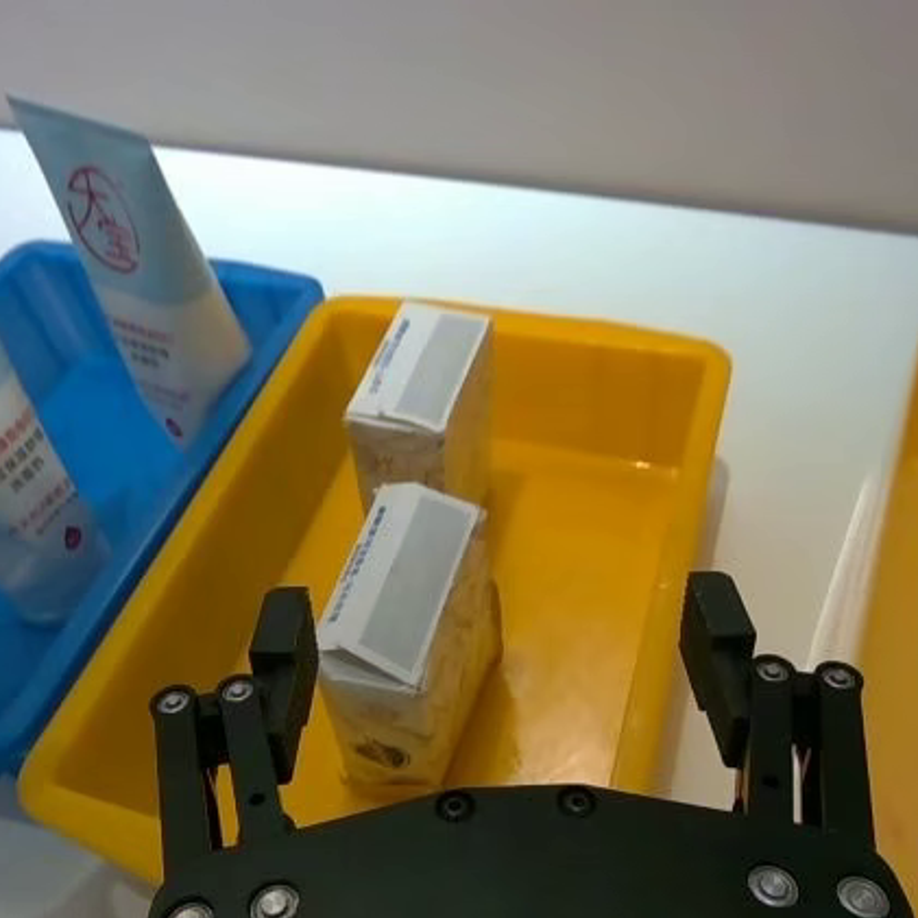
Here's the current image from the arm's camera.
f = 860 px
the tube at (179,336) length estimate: 12.0 cm
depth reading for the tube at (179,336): 32.6 cm
